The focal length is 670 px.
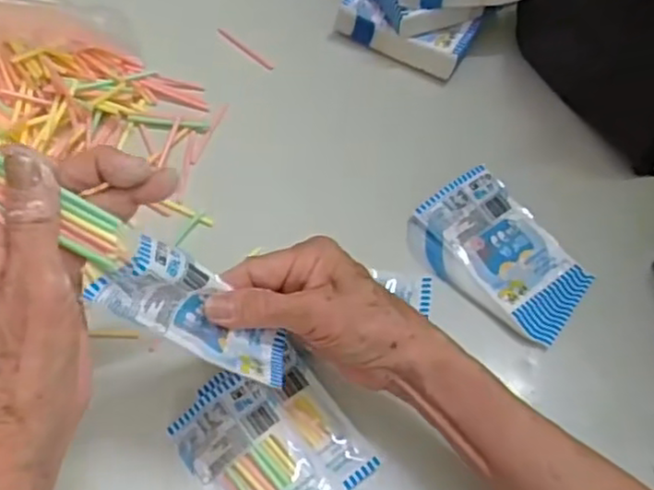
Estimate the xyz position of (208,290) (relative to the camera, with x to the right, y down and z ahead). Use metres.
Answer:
(-0.061, 0.024, 0.351)

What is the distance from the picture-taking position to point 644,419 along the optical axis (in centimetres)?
42.6

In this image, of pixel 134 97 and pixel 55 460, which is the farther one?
pixel 134 97

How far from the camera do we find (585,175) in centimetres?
51.5

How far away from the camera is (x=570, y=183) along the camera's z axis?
1.701 feet

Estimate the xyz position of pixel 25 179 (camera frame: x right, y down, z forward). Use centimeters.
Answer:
(-12.4, -2.7, 27.8)

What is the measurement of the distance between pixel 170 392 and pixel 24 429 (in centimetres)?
15.4

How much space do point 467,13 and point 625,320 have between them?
0.872ft

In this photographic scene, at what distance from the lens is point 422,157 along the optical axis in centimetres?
56.6

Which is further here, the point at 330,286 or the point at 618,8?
the point at 618,8

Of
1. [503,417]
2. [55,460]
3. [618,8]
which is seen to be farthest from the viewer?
[618,8]

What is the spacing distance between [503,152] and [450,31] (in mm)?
105

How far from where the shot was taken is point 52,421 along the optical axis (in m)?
0.281

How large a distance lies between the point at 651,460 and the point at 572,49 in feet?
0.959

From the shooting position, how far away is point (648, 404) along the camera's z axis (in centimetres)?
43.0

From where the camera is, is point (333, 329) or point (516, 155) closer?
point (333, 329)

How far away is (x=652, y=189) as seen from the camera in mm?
500

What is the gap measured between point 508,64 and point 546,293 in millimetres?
199

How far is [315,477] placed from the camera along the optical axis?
38.9 cm

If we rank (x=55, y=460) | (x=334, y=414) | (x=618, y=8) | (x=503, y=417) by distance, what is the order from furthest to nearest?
1. (x=618, y=8)
2. (x=334, y=414)
3. (x=503, y=417)
4. (x=55, y=460)

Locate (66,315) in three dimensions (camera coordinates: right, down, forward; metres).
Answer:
(-0.107, 0.029, 0.278)

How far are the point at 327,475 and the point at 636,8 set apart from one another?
0.359 m

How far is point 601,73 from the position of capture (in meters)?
0.493
